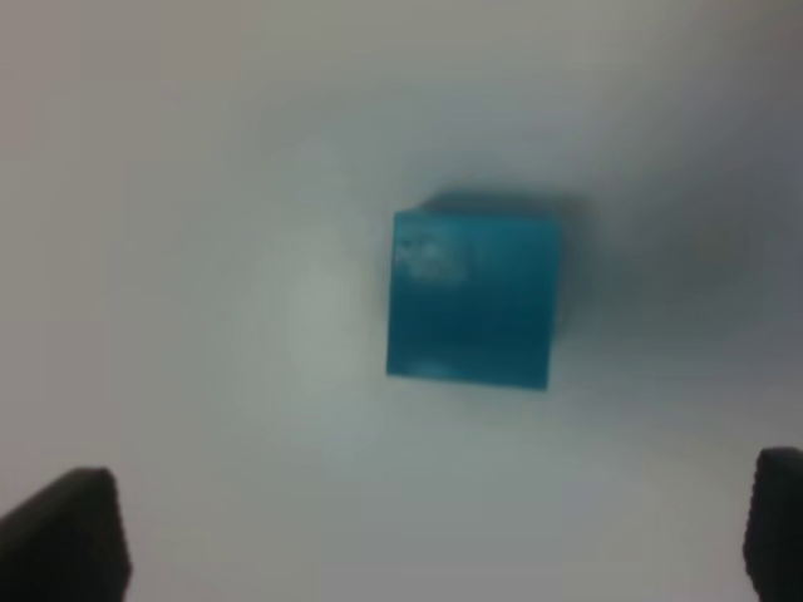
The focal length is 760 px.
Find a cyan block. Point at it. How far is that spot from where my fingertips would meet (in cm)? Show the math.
Where the fingertips would meet: at (419, 492), depth ≈ 12.0 cm
Cyan block: at (474, 275), depth ≈ 18.9 cm
Forward = object depth − fingertip depth = 18.9 − 12.0 = 6.9 cm
Right of the fingertips ≈ 1.5 cm
Down from the fingertips ≈ -3.7 cm
Total distance = √(forward² + right² + down²) = √(6.9² + 1.5² + (-3.7)²) = 8.0 cm
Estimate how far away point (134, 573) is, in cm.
26.6
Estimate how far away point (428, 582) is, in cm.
25.0
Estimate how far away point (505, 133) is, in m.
0.230
